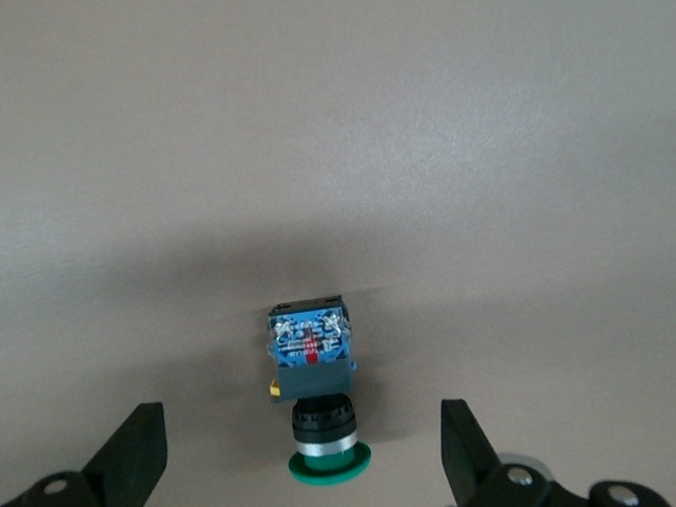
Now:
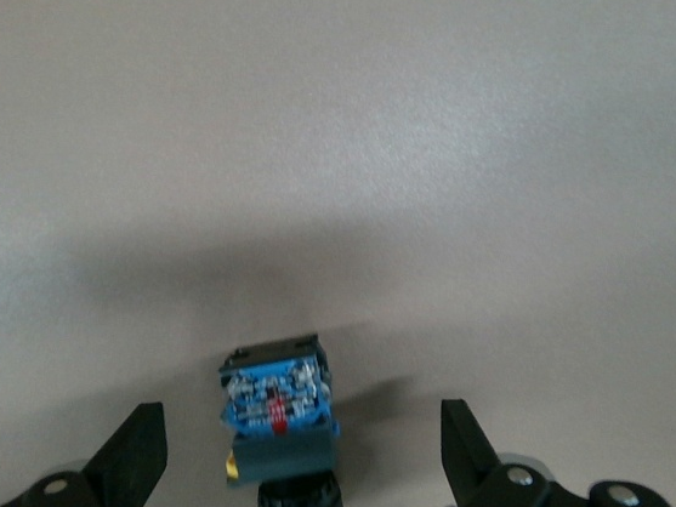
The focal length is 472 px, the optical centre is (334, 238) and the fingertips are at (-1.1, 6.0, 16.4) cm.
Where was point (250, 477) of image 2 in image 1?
[289, 395]
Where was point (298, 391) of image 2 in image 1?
[327, 332]
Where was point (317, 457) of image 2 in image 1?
[339, 383]
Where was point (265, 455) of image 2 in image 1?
[300, 379]
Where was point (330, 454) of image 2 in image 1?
[349, 382]
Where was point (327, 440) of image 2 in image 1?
[346, 371]
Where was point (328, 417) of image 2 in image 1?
[348, 355]
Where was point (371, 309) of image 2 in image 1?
[385, 279]
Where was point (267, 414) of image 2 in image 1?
[303, 348]
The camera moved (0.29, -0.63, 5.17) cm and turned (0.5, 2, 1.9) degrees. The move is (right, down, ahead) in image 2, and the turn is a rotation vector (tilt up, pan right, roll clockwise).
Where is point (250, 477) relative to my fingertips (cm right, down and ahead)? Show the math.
Same point in image 1: (289, 395)
Lens distortion: small
With the camera's turn undone = (289, 395) rotated by (-0.5, -2, -1.9) degrees = (278, 402)
Parallax in y = 402 - 477 = -75 px
Pixels from centre = 402 - 238 = 164 px
Depth = (focal length * move down - pixels from centre * move ahead) / parallax = (472 * (-0.63) - 164 * 5.17) / (-75) = (-297.36 - 847.88) / (-75) = -1145.24 / (-75) = 15.3 cm
Right of the camera = (x - centre x) * depth / focal length = (250 - 334) * 15.3 / 472 = -2.7 cm
Down from the camera = (y - centre y) * depth / focal length = (477 - 238) * 15.3 / 472 = 7.7 cm
From the fingertips = (right, down, depth) - fingertips = (-2.7, 7.7, 15.3) - (-1.1, 6.0, 16.4) = (-1.6, 1.7, -1.1) cm
If I closed now, would that point be between the fingertips? maybe
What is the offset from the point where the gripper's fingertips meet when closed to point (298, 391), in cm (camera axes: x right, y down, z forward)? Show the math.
Same point in image 1: (327, 332)
Lens distortion: small
With the camera's turn undone = (327, 332) rotated by (-0.5, -2, -1.9) degrees = (314, 337)
Parallax in y = 337 - 391 = -54 px
Pixels from centre = 337 - 238 = 99 px
Depth = (focal length * move down - pixels from centre * move ahead) / parallax = (472 * (-0.63) - 99 * 5.17) / (-54) = (-297.36 - 511.83) / (-54) = -809.19 / (-54) = 15.0 cm
Right of the camera = (x - centre x) * depth / focal length = (298 - 334) * 15.0 / 472 = -1.1 cm
Down from the camera = (y - centre y) * depth / focal length = (391 - 238) * 15.0 / 472 = 4.9 cm
From the fingertips = (right, down, depth) - fingertips = (-1.1, 4.9, 15.0) - (-1.1, 6.0, 16.4) = (0.0, -1.1, -1.4) cm
If I closed now, would that point be between the fingertips? maybe
